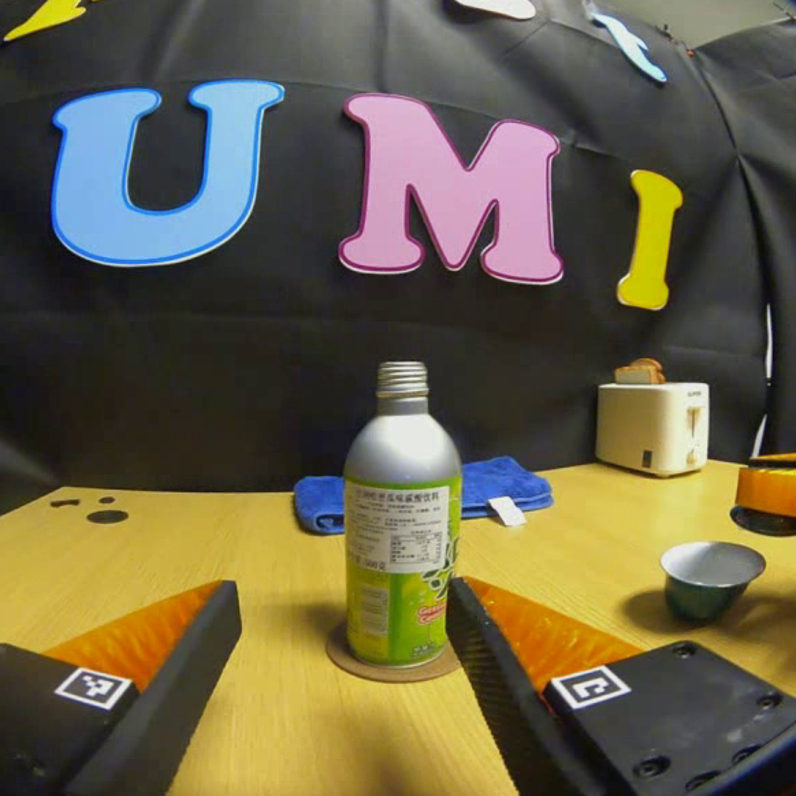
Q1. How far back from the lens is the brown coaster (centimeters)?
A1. Its depth is about 19 centimeters.

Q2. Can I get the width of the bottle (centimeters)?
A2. Around 6 centimeters, I'd say.

